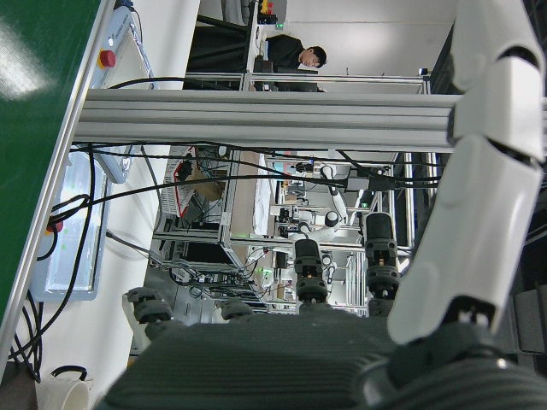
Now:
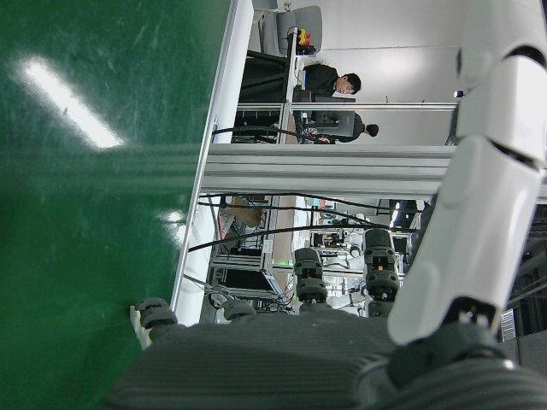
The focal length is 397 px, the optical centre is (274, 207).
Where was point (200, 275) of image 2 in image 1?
[143, 242]
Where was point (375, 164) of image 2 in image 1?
[287, 111]
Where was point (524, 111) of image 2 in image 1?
moved
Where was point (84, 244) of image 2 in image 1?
out of view
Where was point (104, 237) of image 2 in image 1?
out of view
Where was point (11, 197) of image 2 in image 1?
out of view
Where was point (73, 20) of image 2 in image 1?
out of view
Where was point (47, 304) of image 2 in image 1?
out of view
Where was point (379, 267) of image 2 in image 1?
moved
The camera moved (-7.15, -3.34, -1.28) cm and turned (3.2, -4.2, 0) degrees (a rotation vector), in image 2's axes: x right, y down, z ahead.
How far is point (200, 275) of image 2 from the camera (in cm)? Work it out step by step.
Same point in image 1: (143, 242)
Lens distortion: small
Corrected for the turn = (143, 242) rotated by (-3.2, 4.2, 0) degrees = (174, 264)
Shift in x = 174 - 200 = -26 px
Pixels from centre = 174 - 274 = -100 px
Depth = (focal length · move right - pixels from centre · move ahead) / shift = (397 · (-7.15) - (-100) · (-1.28)) / (-26) = (-2838.55 - 128) / (-26) = -2966.55 / (-26) = 114.1 cm
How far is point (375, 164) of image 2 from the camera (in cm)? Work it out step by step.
Same point in image 1: (287, 111)
Lens distortion: small
Corrected for the turn = (287, 111) rotated by (-3.2, 4.2, 0) degrees = (316, 134)
Shift in x = 316 - 375 = -59 px
Pixels from centre = 316 - 274 = 42 px
Depth = (focal length · move right - pixels from centre · move ahead) / shift = (397 · (-7.15) - 42 · (-1.28)) / (-59) = (-2838.55 - (-53.76)) / (-59) = -2784.79 / (-59) = 47.2 cm
